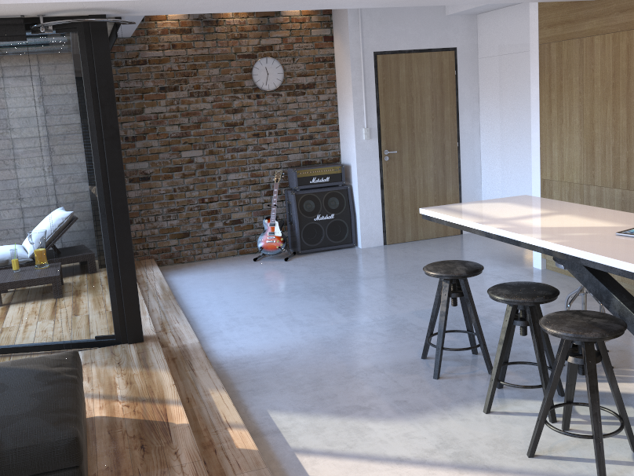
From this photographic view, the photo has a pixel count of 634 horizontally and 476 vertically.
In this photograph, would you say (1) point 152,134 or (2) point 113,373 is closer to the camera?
(2) point 113,373

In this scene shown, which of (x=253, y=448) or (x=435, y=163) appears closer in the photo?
(x=253, y=448)

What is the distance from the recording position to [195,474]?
112 inches

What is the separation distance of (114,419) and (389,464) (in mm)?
1334

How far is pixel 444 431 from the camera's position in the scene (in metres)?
3.48

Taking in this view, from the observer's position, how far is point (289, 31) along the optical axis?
24.9 feet

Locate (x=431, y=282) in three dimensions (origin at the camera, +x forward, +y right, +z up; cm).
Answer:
(621, 101, -39)

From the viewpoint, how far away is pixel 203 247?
7667 mm

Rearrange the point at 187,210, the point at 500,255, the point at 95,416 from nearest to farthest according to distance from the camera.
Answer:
the point at 95,416 → the point at 500,255 → the point at 187,210

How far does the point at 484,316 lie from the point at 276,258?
2966mm

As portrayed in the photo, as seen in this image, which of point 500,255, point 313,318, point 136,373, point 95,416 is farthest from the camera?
point 500,255

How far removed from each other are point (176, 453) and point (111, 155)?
6.56 ft

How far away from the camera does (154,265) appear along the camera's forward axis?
23.6 ft

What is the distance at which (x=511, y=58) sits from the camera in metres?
7.29

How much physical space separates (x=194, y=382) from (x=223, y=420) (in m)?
0.56

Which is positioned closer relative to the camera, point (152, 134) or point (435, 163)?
point (152, 134)

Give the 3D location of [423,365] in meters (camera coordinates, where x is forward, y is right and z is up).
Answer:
(4.33, 0.66, -0.79)

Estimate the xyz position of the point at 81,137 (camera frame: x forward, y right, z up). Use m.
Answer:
(4.25, -1.46, 0.62)

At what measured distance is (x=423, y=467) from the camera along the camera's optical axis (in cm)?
316

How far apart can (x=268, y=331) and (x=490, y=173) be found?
12.8ft

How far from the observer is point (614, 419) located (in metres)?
3.49

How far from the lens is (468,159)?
8044mm

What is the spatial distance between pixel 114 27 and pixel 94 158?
845 mm
